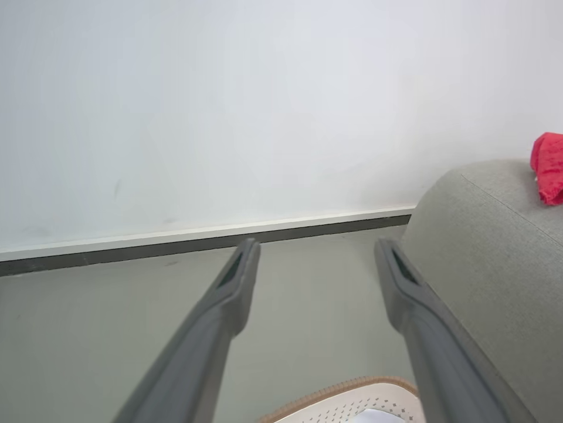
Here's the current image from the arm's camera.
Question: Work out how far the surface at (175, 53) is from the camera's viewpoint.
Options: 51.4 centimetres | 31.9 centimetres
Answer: 51.4 centimetres

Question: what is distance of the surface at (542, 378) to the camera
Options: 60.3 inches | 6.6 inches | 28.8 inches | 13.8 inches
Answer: 13.8 inches

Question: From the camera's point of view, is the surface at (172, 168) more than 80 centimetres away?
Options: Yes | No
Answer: No

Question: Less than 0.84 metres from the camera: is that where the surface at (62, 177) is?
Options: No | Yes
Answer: Yes

